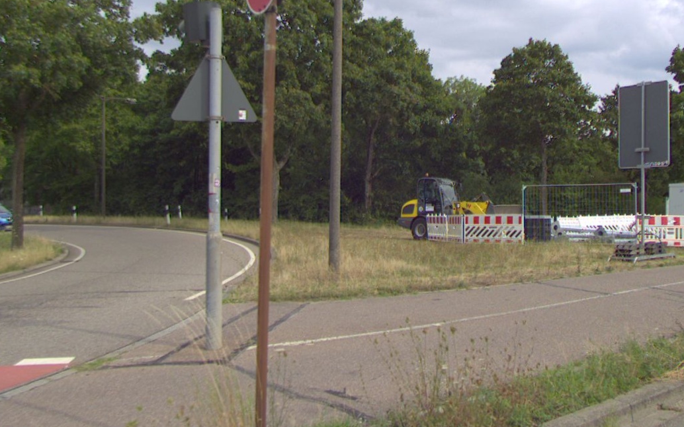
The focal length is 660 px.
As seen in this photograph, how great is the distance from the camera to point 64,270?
1584cm

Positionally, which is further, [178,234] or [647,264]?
[178,234]

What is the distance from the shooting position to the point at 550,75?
39.9 meters

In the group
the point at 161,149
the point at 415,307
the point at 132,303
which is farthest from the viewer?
the point at 161,149

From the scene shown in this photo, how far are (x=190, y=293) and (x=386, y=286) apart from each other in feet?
10.1

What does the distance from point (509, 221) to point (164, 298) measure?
1414 cm

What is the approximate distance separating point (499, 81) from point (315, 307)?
112 ft

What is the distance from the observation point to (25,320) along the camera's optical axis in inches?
330

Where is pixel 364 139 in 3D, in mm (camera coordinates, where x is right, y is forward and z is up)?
(1609, 45818, 4952)

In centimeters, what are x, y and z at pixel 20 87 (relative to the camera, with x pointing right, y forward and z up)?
(-961, 1977, 364)

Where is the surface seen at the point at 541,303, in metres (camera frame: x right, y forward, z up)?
(2.76, 9.06, -1.20)

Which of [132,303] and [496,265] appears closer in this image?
[132,303]

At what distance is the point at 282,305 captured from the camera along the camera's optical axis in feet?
29.7

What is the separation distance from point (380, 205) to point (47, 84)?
29.0 metres

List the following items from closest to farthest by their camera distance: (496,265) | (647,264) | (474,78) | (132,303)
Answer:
(132,303) → (496,265) → (647,264) → (474,78)

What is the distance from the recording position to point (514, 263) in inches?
544

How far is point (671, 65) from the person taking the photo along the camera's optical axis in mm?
42870

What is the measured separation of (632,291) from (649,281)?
5.02ft

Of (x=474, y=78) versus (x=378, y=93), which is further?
(x=474, y=78)

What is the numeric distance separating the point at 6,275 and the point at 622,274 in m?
13.3

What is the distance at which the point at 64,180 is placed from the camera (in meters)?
57.6

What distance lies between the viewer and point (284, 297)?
31.7ft

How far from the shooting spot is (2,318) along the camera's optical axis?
28.1 ft
